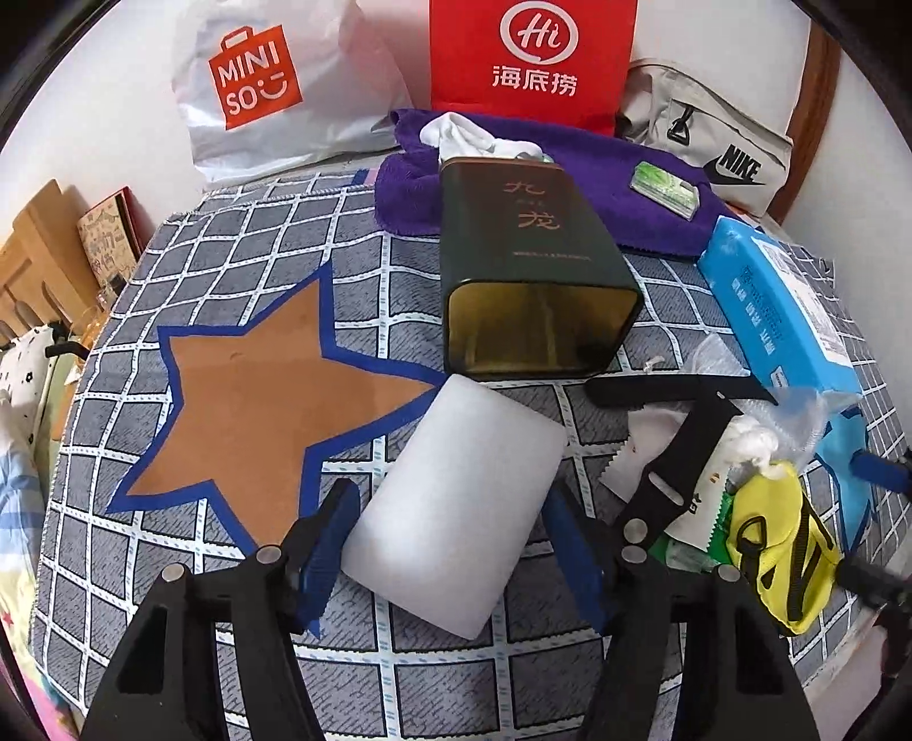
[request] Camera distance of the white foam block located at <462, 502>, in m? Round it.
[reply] About 0.11 m.
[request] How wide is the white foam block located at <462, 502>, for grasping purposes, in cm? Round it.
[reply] It measures about 5 cm.
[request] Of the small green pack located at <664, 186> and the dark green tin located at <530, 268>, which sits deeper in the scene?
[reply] That's the small green pack.
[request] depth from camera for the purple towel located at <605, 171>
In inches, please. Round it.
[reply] The purple towel located at <605, 171> sits about 12 in away.
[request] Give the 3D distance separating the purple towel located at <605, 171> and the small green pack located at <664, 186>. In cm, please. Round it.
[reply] It's about 7 cm.
